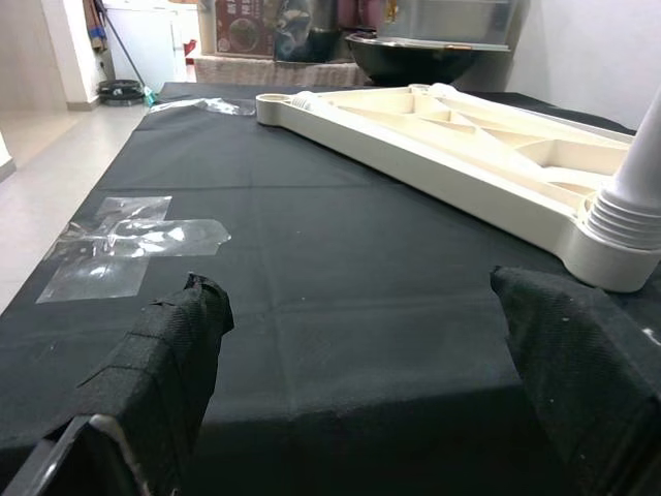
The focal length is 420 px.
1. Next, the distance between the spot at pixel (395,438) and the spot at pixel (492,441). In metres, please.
about 0.050 meters
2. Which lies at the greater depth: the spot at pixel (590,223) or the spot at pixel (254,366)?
the spot at pixel (590,223)
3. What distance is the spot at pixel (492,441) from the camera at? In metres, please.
about 0.201 meters
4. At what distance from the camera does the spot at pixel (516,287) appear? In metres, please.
about 0.094 meters
